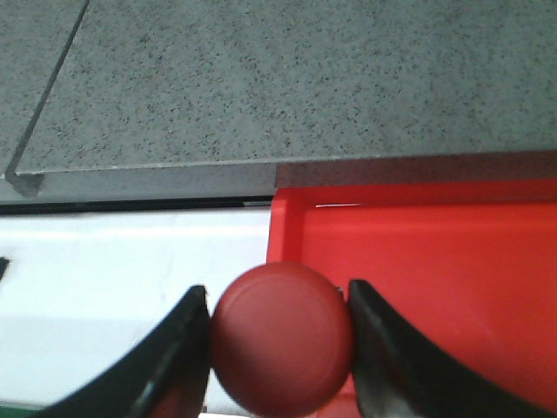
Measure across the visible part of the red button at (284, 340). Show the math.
Actual size ≈ 2.8 cm
Edges: (211, 340), (352, 340)
Apparent size = 352 - 211 = 141 px
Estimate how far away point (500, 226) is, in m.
0.346
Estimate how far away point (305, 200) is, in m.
0.379
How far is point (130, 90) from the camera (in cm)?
38.7
